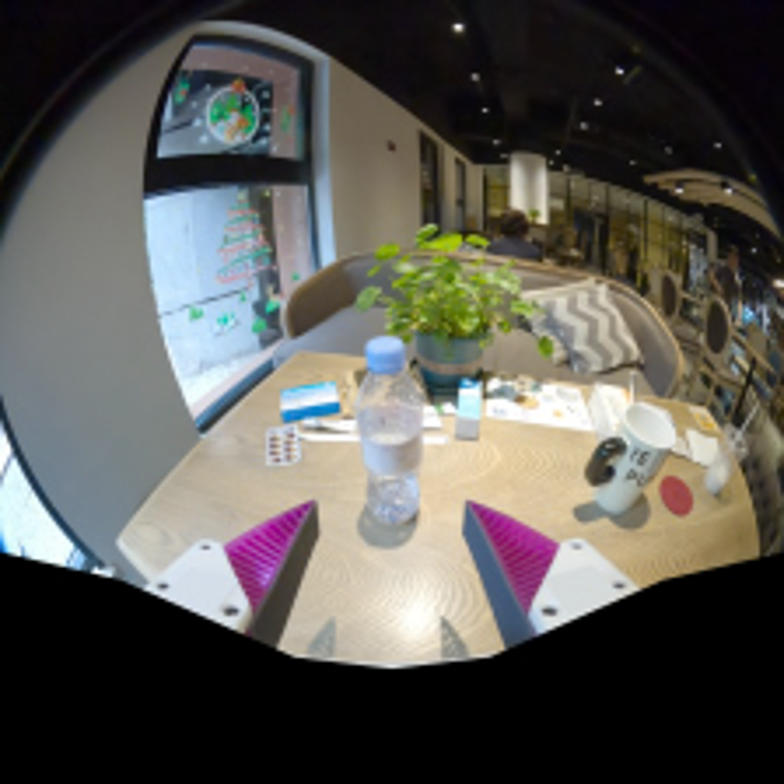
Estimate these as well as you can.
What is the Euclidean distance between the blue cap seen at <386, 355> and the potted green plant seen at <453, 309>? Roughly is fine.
28 centimeters
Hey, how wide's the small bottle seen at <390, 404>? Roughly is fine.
6 centimeters
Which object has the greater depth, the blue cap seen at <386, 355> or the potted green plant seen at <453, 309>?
the potted green plant
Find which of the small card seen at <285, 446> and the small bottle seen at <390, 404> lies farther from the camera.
the small card
